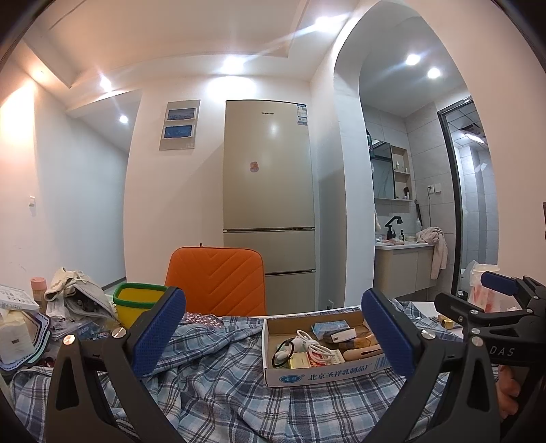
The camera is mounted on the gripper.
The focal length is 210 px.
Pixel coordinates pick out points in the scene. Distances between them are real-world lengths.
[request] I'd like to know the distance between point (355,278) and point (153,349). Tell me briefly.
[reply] Best guess: 1414 millimetres.
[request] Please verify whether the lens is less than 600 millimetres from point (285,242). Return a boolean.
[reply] False
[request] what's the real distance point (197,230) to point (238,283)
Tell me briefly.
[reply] Looks like 1069 millimetres.
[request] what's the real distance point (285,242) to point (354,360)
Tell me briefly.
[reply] Looks like 917 millimetres.
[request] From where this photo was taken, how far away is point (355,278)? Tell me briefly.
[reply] The camera is 1310 millimetres from point (355,278).
